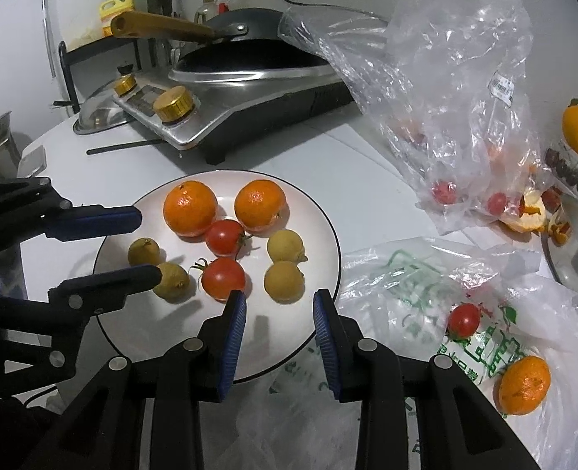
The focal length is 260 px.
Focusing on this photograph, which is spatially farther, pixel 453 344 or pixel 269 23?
pixel 269 23

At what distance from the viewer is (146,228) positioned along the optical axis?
19.2 centimetres

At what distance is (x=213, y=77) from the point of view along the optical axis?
26.5 cm

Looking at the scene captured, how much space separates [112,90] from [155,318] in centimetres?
55.1

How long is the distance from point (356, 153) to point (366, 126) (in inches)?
3.79

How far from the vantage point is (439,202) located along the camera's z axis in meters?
0.234

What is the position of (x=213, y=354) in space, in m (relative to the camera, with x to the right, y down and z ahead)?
(-0.024, 0.039, 0.074)

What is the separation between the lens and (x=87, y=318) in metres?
0.082

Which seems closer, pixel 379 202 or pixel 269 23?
pixel 379 202

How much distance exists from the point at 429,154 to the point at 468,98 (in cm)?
7.9

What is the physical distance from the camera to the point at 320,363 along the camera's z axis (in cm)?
14.5

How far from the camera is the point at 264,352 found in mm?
131

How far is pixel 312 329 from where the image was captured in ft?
0.428

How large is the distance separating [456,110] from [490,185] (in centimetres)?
8.6

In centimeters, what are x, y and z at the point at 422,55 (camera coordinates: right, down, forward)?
(12.9, -16.7, 17.4)

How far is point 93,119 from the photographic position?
40.3 centimetres

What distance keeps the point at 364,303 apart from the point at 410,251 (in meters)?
0.048

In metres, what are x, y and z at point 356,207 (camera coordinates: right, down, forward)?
(0.065, -0.026, 0.241)

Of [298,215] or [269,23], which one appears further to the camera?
[269,23]

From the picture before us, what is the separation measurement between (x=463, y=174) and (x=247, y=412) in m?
0.274

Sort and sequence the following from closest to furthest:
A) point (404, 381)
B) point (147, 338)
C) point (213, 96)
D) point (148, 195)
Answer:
point (404, 381) → point (147, 338) → point (148, 195) → point (213, 96)

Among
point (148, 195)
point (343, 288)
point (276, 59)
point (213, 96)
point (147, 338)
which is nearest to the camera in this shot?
point (147, 338)

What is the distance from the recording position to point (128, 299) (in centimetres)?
15.4
